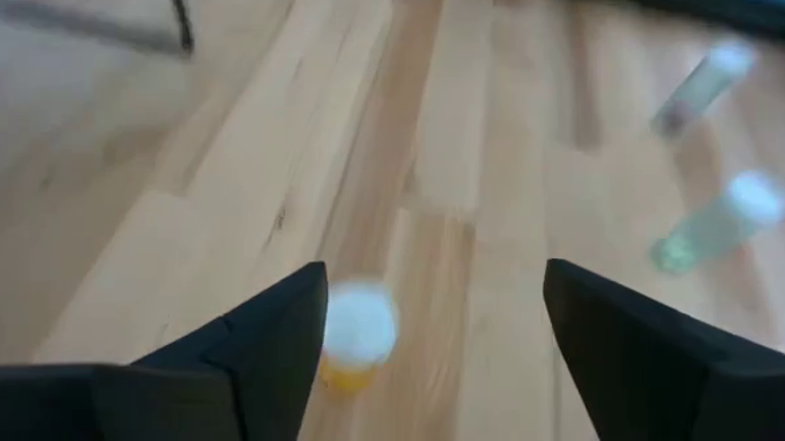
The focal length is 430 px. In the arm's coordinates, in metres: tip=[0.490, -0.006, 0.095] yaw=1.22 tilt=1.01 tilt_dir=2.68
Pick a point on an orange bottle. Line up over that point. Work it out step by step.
Orange bottle: pixel (353, 339)
Going straight down, the gripper lands at: (381, 386)
Gap right in the image ≈ -0.017 m
Gap up in the image ≈ -0.003 m
Image right, in the arm's axes = (cos(yaw), sin(yaw)) = (cos(1.22), sin(1.22)) = (0.344, 0.939)
Image up, in the arm's axes = (-sin(yaw), cos(yaw)) = (-0.939, 0.344)
Move = gap right × image right + gap up × image up = -0.017 × (0.344, 0.939) + (-0.003) × (-0.939, 0.344) = (-0.003, -0.017) m
New position = tip + move = (0.490, -0.006) + (-0.003, -0.017) = (0.487, -0.023) m
Distance to move = √((-0.003)² + (-0.017)²) = 0.017 m
Already lined up (within 0.02 m)? 0.017 < 0.02, so yes
